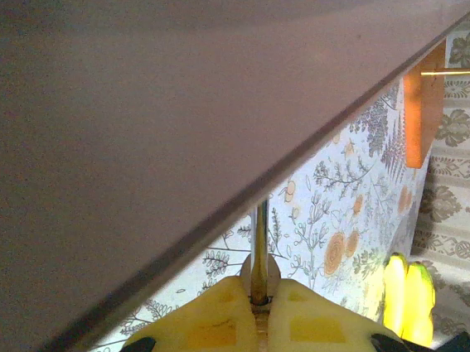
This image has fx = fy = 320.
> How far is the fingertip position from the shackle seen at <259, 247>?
around 1.5 cm
